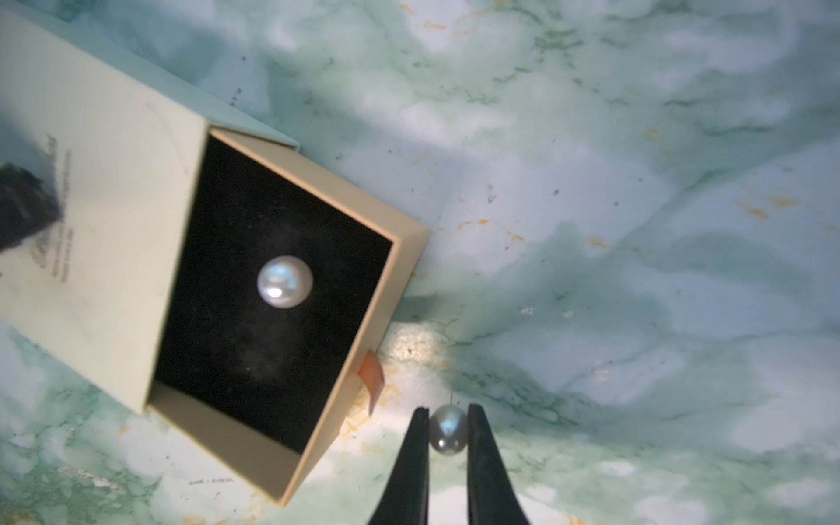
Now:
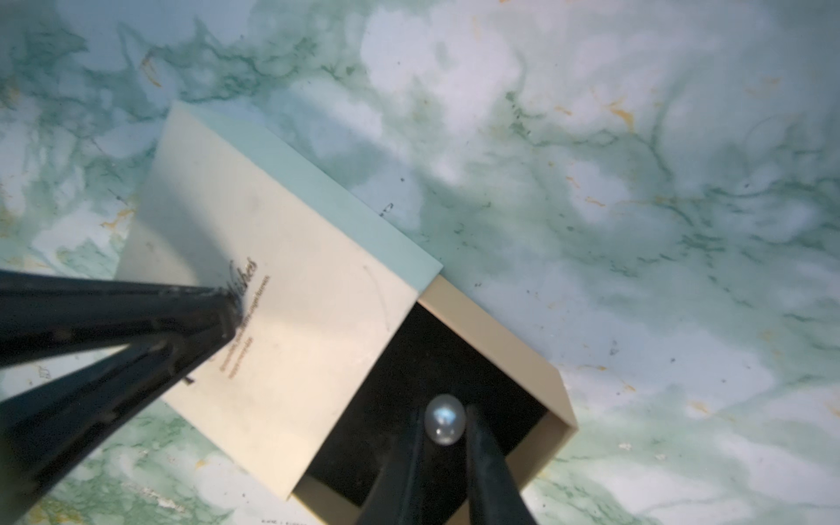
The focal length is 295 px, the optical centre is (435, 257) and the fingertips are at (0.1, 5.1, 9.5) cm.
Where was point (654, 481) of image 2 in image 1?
[567, 346]
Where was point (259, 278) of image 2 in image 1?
[62, 155]
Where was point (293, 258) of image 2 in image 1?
[85, 119]
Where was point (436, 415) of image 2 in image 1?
[269, 273]
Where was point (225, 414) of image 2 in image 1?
[67, 326]
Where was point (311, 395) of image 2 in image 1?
[137, 279]
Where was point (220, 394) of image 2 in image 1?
[58, 303]
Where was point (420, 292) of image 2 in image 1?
[216, 124]
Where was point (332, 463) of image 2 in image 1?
[196, 370]
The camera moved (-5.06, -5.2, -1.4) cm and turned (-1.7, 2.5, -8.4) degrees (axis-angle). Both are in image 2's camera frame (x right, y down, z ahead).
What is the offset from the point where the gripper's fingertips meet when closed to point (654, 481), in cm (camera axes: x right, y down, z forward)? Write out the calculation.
Match in image 1: (567, 346)
Lens distortion: small
Corrected for the turn = (567, 346) rotated by (1.7, -2.5, 8.4) degrees = (537, 352)
Shift in y = 352 - 481 = -129 px
Pixels from centre = 352 - 257 = 95 px
Depth = (focal length * move down - pixels from centre * move ahead) / shift = (295 * (-5.2) - 95 * (-1.4)) / (-129) = (-1534 - (-133)) / (-129) = -1401 / (-129) = 10.9 cm
Right of the camera ~ 8.1 cm
Down from the camera ~ 7.8 cm
Offset = (right, down, depth) - fingertips = (8.1, 7.8, 10.9) - (0.1, 5.1, 9.5) = (8.0, 2.7, 1.4) cm
Would the fingertips close on that exact spot? no
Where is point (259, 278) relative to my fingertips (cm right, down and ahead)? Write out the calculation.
Match in image 1: (62, 155)
Lens distortion: small
Corrected for the turn = (62, 155) rotated by (1.7, -2.5, 8.4) degrees = (42, 80)
Shift in x = 42 - 259 = -217 px
Pixels from centre = 42 - 435 = -393 px
Depth = (focal length * move right - pixels from centre * move ahead) / shift = (295 * (-5.06) - (-393) * (-1.4)) / (-217) = (-1492.7 - 550.2) / (-217) = -2042.9 / (-217) = 9.4 cm
Right of the camera = (x - centre x) * depth / focal length = (259 - 435) * 9.4 / 295 = -5.6 cm
Down from the camera = (y - centre y) * depth / focal length = (278 - 257) * 9.4 / 295 = 0.7 cm
Offset = (right, down, depth) - fingertips = (-5.6, 0.7, 9.4) - (0.1, 5.1, 9.5) = (-5.7, -4.4, -0.1) cm
Would the fingertips close on that exact spot? no
